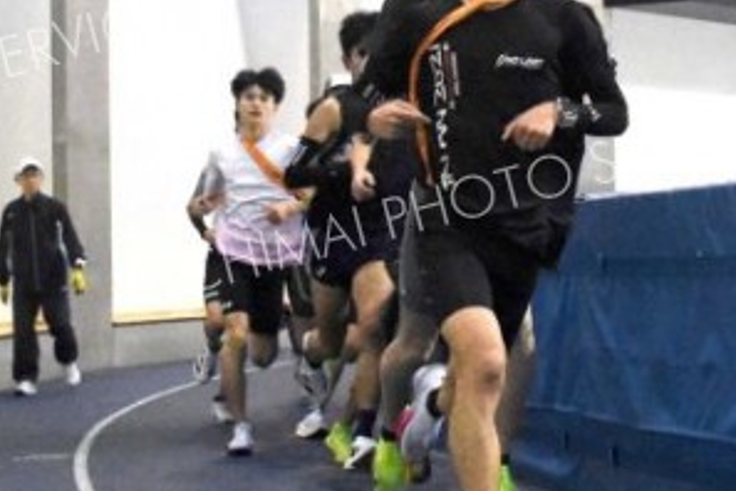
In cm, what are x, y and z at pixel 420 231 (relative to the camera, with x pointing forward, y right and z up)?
(475, 15, 4)

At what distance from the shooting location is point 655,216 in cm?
611

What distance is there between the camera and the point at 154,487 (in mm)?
7318

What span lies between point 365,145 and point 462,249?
246cm

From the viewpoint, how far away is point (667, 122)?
24.4 meters

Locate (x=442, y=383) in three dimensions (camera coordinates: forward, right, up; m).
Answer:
(5.09, 0.23, -0.42)

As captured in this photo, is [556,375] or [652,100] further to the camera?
[652,100]

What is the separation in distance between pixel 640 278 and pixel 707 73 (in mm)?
19359

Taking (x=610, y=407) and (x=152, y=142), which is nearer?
(x=610, y=407)

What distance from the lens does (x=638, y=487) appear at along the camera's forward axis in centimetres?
615

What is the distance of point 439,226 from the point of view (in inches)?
183

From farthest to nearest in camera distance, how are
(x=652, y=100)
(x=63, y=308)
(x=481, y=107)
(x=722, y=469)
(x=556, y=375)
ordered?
1. (x=652, y=100)
2. (x=63, y=308)
3. (x=556, y=375)
4. (x=722, y=469)
5. (x=481, y=107)

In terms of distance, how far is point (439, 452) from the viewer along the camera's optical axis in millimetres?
8112

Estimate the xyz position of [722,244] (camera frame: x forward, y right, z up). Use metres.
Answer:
(5.69, 1.23, 0.00)

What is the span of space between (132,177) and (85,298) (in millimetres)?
2015

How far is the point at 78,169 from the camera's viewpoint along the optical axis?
48.7 feet

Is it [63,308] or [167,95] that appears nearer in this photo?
[63,308]

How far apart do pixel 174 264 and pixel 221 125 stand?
1571 millimetres

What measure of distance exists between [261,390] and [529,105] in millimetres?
7683

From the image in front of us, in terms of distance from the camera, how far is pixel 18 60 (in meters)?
14.7

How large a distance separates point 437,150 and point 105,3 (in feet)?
36.0

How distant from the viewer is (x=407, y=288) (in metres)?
4.98

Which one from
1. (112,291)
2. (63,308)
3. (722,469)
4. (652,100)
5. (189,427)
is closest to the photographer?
(722,469)
